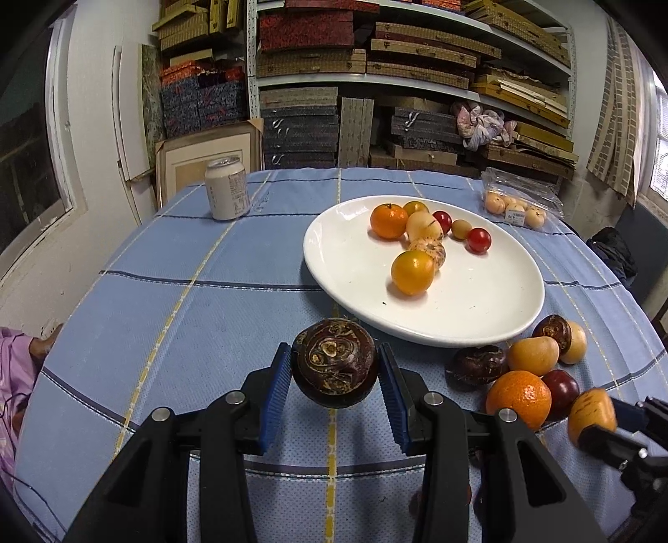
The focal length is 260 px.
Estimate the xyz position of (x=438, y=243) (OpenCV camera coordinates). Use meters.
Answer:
(0.103, -0.041, 0.242)

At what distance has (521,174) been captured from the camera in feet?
3.53

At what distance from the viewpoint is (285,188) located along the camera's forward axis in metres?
0.46

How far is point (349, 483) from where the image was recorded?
0.12 meters

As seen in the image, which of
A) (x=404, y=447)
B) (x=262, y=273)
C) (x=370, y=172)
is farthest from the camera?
(x=370, y=172)

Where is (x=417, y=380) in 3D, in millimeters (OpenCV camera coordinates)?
(31, 36, 89)

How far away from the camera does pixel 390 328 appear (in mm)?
162

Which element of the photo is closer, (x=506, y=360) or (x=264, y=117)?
(x=506, y=360)

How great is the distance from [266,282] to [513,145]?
146.2 centimetres

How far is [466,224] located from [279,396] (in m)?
0.30

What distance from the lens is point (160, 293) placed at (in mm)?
234

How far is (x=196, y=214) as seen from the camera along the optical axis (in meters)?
0.38

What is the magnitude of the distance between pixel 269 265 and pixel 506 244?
0.953ft

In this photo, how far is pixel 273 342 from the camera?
0.20 meters

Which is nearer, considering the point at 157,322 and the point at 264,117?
the point at 157,322

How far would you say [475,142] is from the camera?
1.00 meters

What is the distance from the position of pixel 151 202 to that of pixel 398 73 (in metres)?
1.50
